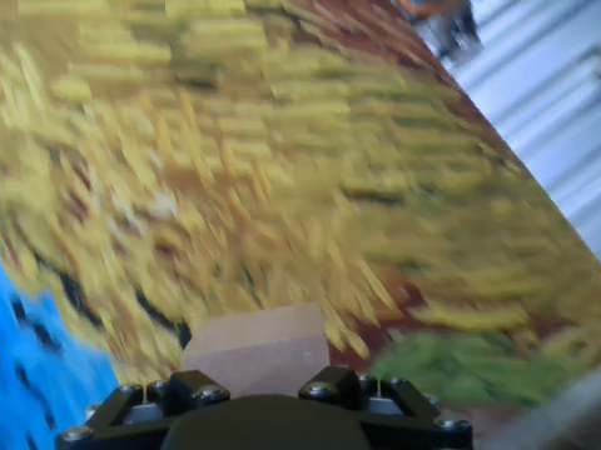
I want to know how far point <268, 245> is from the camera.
The distance between the lens and point <268, 245> is 53.9 centimeters.
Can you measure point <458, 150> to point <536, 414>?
From point <458, 150> to point <536, 414> it is 26.3 centimeters.
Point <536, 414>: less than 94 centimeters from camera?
yes
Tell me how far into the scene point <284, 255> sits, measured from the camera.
From the viewpoint of this photo, point <284, 255> is 54.0 centimeters away.
